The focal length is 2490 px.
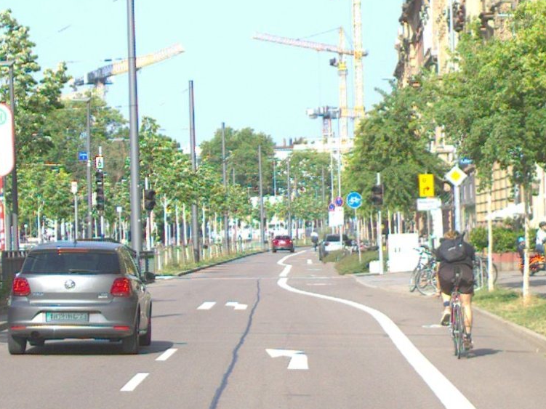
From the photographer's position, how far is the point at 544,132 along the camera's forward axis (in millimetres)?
47828

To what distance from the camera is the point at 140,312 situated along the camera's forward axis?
3050 centimetres

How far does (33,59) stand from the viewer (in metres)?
50.5

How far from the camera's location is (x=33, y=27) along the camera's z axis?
5084 cm

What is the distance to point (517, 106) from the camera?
39.4 metres

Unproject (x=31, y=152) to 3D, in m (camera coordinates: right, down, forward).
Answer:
(-4.62, -0.98, 47.53)

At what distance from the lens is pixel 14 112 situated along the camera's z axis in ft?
156

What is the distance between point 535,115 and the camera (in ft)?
155

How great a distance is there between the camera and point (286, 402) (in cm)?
2259

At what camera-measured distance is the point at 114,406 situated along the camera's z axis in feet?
72.4
